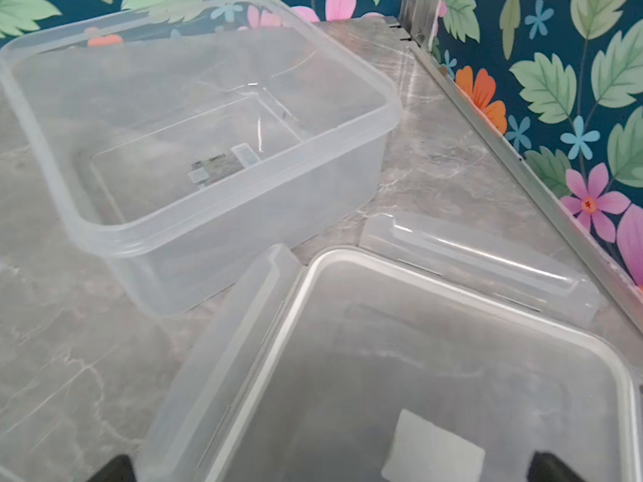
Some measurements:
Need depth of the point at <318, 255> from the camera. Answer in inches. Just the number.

9.2

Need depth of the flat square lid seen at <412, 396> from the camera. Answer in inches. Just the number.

7.4

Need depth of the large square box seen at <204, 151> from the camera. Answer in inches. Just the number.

11.4

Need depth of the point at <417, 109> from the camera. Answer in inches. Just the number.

13.6

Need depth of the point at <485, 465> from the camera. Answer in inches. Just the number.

6.7

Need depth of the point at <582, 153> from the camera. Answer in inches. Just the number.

12.6

